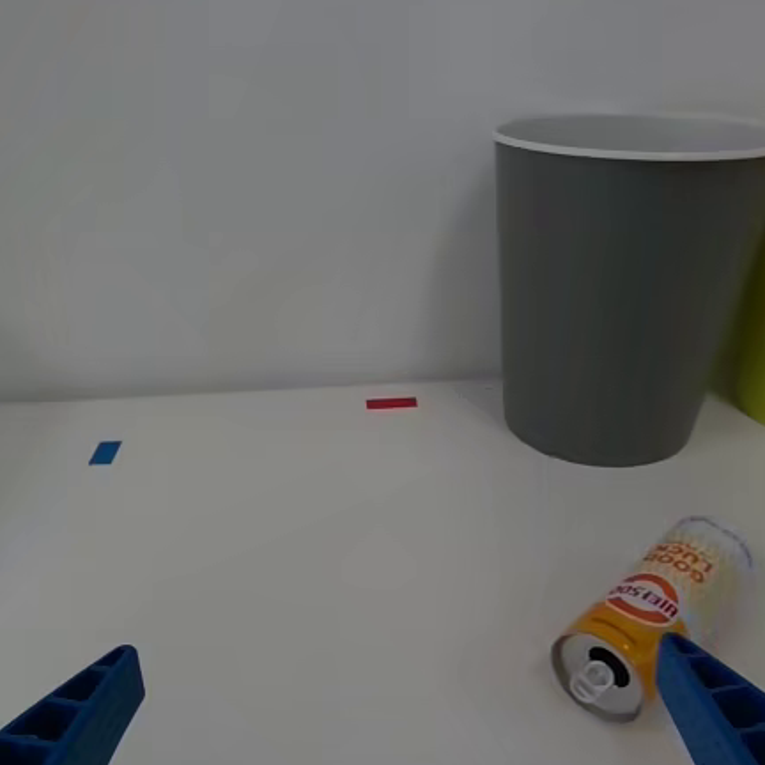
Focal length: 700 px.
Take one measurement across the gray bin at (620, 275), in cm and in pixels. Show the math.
True size ≈ 27.5 cm
Edges: (649, 115), (649, 461)
Apparent size = 461 − 115 = 346 px
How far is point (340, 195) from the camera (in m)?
0.574
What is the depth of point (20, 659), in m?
0.382
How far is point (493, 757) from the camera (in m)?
0.325
